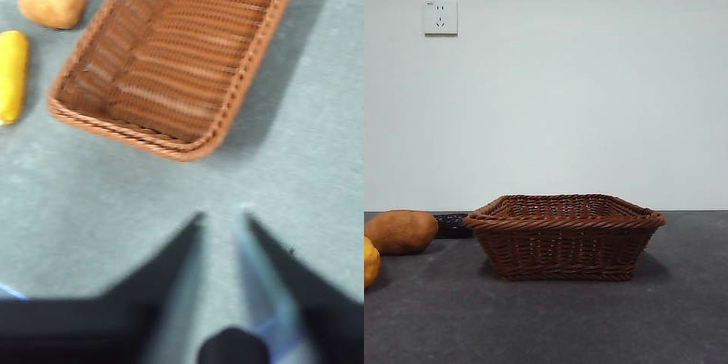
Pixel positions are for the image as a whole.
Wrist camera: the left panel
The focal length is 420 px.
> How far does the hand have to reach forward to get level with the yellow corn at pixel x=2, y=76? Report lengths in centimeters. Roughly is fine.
35 cm.
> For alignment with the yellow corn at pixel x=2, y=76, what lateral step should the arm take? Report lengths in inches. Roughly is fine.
Left: 10 in.
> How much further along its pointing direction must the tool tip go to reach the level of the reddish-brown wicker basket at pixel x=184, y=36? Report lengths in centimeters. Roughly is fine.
37 cm.
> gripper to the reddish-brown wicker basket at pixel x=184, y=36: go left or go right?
Left.
